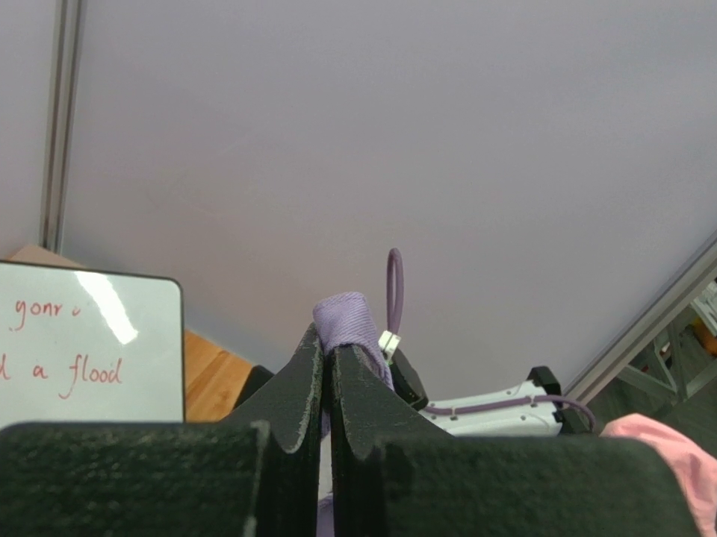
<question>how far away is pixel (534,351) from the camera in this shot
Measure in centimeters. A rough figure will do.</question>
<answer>approximately 83 cm</answer>
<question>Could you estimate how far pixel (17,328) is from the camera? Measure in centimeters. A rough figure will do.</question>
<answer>approximately 61 cm</answer>
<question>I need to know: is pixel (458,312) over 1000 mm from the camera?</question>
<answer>no</answer>
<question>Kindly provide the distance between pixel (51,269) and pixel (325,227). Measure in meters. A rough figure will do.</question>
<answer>approximately 0.42 m</answer>
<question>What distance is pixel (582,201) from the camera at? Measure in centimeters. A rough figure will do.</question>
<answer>approximately 71 cm</answer>
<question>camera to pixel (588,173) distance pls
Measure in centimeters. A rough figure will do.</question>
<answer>approximately 69 cm</answer>
